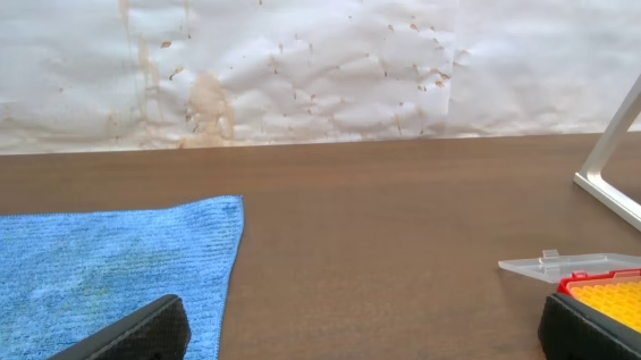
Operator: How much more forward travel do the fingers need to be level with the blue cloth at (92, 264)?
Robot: 0.190 meters.
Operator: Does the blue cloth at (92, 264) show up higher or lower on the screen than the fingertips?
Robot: Higher.
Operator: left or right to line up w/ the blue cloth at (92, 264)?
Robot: Left.
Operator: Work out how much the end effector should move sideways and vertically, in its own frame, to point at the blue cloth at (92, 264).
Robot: Left by 0.266 meters; down by 0.152 meters.
